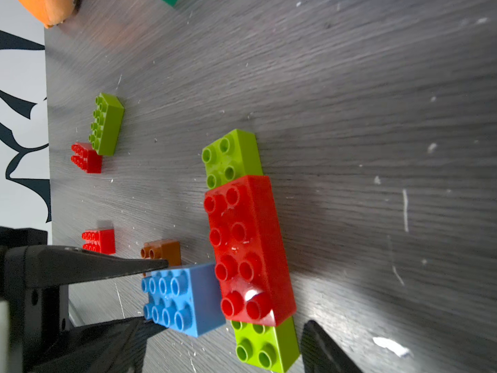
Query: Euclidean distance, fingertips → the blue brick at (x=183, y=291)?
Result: From the fingertips, the distance to the blue brick at (x=183, y=291) comes to 4.0 centimeters.
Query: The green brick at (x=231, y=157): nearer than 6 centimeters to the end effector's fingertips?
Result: nope
